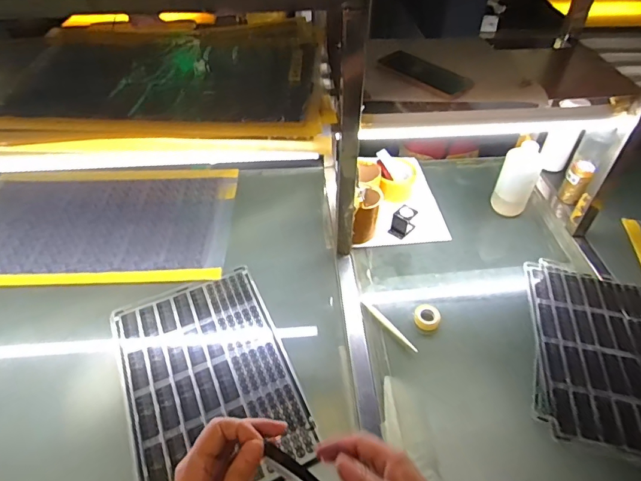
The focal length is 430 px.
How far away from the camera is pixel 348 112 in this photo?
2.085 feet

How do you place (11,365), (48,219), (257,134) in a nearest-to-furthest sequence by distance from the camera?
(257,134) → (11,365) → (48,219)

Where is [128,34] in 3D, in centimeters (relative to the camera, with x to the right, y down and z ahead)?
(-38.5, -41.5, 83.4)

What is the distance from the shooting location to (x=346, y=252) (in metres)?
0.86

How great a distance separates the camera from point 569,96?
911 millimetres

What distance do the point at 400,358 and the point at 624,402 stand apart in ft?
1.13

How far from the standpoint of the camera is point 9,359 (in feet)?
2.48

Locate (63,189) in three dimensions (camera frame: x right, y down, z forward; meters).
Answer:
(-0.598, -0.123, 0.995)

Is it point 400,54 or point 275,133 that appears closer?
point 275,133

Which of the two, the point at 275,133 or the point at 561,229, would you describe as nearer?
the point at 275,133

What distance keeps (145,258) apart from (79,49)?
42.0 cm

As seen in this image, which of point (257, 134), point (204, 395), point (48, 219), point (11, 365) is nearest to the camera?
point (257, 134)

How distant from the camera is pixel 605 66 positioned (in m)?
0.81

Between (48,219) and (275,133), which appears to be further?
(48,219)

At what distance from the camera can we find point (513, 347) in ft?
2.40

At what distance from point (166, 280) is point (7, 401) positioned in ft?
0.98

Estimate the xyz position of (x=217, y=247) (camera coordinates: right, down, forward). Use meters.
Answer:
(-0.211, 0.012, 0.888)

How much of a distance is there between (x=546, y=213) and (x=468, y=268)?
0.27 meters

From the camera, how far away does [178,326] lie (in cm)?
76.6

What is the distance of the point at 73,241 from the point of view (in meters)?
0.89

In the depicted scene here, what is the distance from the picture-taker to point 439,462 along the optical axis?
0.65m

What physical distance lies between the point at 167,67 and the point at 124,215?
1.181ft

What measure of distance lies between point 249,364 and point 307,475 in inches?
14.40
